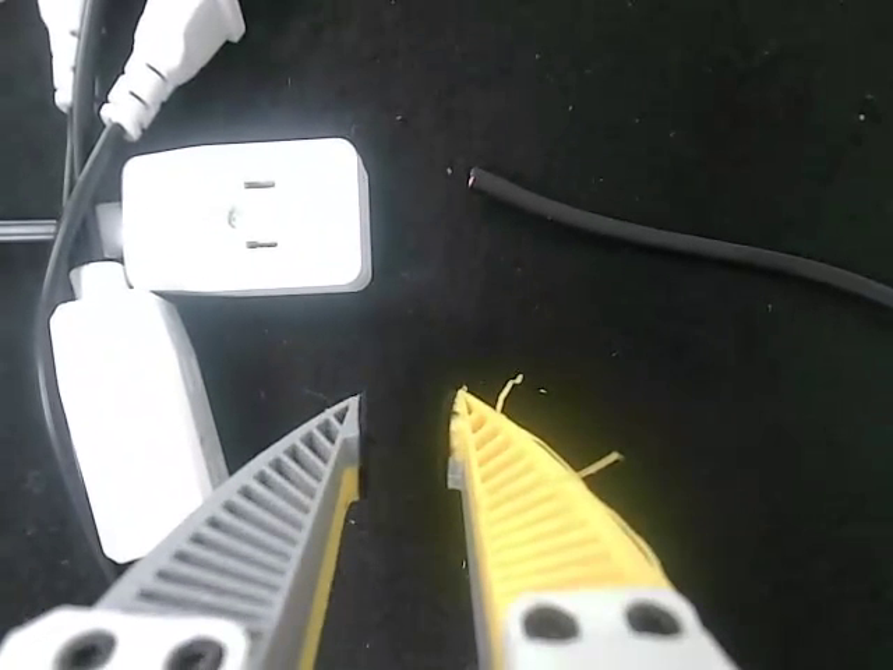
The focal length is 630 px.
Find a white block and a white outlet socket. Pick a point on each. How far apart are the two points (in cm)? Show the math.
White block: at (134, 411), depth ≈ 11.9 cm
White outlet socket: at (246, 217), depth ≈ 13.0 cm
Offset across the image ≈ 4.2 cm
Depth offset = 13.0 - 11.9 = 1.1 cm
Total distance = √(offset across the image² + depth offset²) = √(4.2² + 1.1²) = 4.3 cm
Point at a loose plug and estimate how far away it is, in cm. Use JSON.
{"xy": [169, 57], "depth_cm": 13.3}
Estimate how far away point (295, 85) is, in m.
0.15
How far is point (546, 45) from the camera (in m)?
0.16
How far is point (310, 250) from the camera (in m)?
0.13
